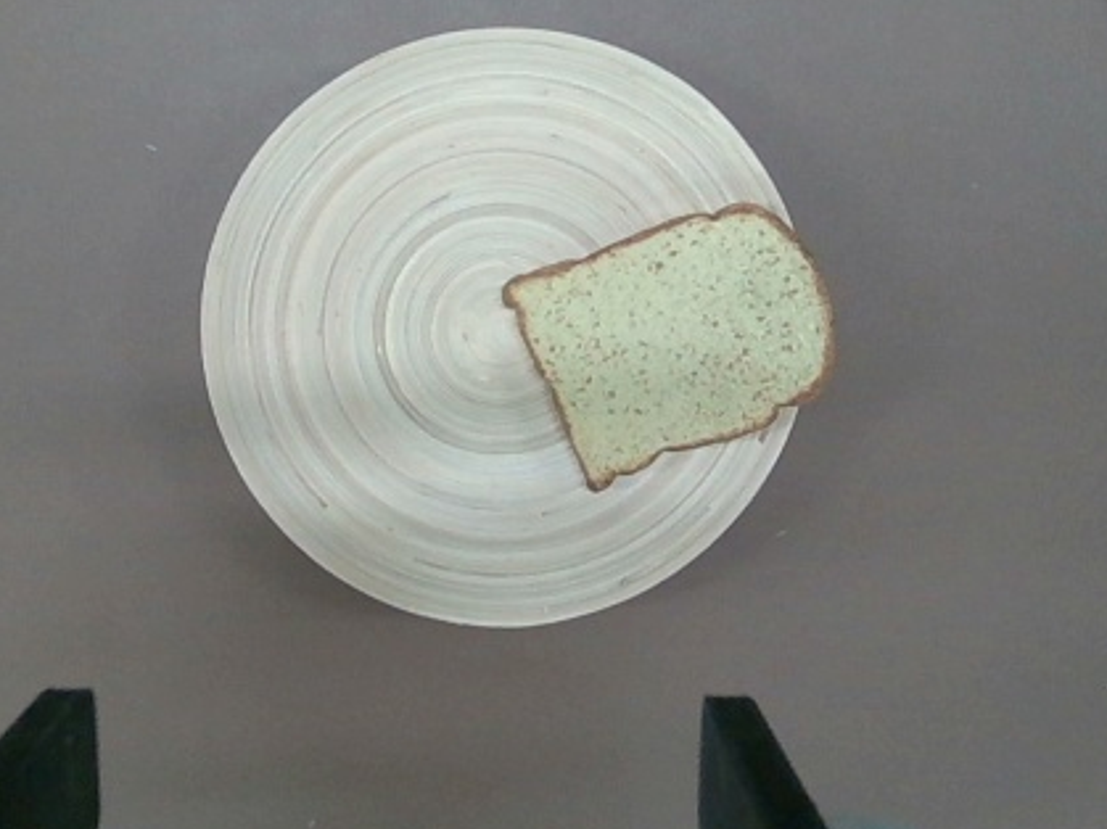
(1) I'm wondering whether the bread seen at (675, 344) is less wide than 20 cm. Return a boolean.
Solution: true
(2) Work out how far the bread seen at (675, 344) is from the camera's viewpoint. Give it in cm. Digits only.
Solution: 49.8
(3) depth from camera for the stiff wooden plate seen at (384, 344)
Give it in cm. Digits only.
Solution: 53.3
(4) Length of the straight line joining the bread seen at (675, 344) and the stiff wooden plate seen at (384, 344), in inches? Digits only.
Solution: 5.8
